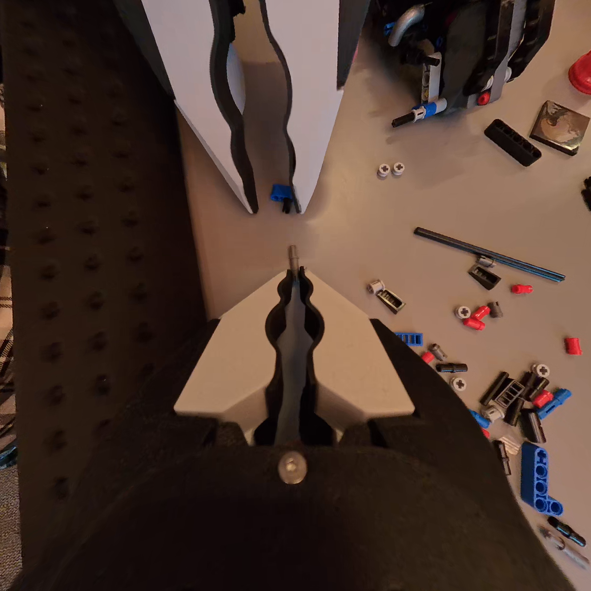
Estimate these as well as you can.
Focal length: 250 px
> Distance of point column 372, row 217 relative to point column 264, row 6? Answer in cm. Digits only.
11.2
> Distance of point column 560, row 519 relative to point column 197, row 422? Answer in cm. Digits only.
20.5
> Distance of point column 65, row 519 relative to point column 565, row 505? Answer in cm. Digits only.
25.5
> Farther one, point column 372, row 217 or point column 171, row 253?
point column 372, row 217
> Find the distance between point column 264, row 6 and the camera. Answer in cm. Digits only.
8.5
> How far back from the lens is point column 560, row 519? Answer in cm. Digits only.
13.5
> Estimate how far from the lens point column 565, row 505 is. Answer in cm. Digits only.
13.5
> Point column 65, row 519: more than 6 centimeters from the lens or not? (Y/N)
Y
